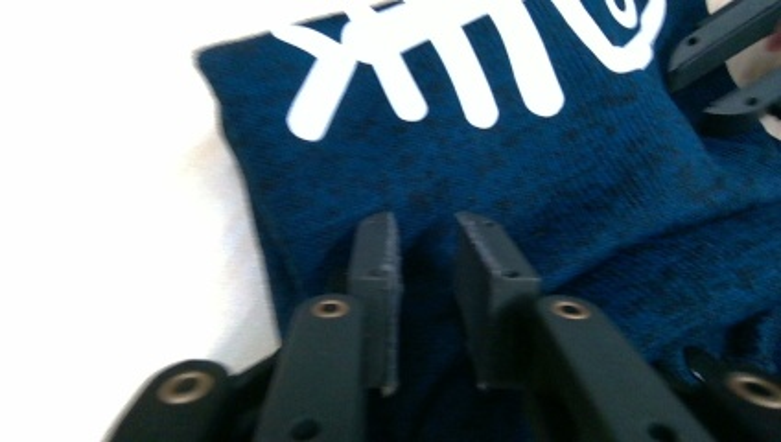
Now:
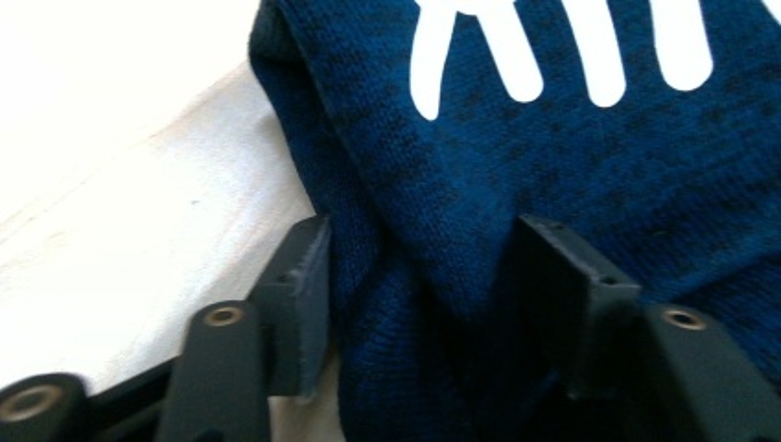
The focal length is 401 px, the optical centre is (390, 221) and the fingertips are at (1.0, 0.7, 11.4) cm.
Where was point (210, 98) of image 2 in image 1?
[192, 159]
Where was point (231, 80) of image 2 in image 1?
[206, 142]
